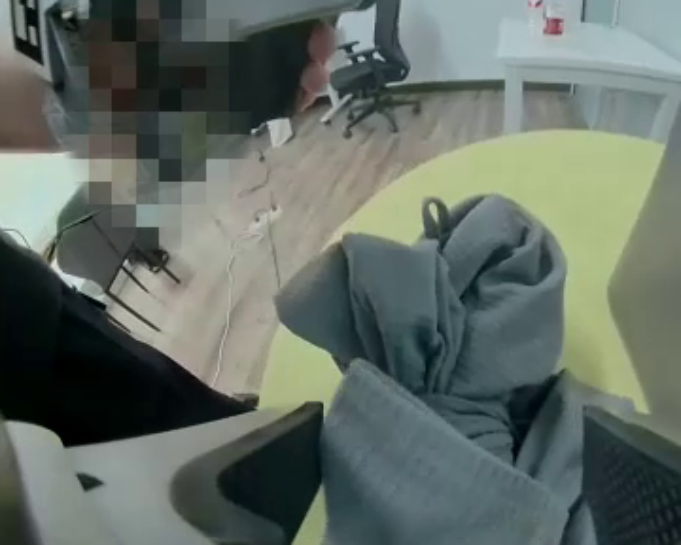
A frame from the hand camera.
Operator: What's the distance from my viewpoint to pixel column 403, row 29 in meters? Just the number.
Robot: 2.08
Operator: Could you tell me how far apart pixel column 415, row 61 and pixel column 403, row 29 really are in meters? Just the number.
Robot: 0.32
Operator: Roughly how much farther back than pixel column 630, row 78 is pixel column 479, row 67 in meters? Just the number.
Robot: 1.59
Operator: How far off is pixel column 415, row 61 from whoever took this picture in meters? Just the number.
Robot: 2.27
